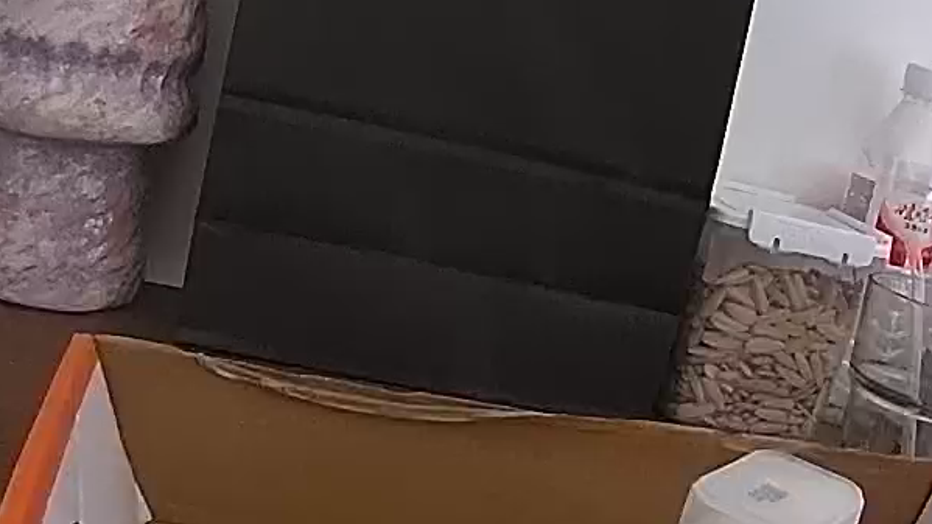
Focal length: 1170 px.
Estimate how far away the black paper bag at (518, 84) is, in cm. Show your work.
True size ≈ 24.6 cm
Edges: (237, 24), (722, 129)
Apparent size = √((722 - 237)² + (129 - 24)²) = 496 px
Distance = focal length × true size / apparent size = 1170 × 24.6 / 496 = 58.0 cm
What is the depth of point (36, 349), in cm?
53.9
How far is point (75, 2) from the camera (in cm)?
53.5
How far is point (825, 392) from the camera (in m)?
0.604
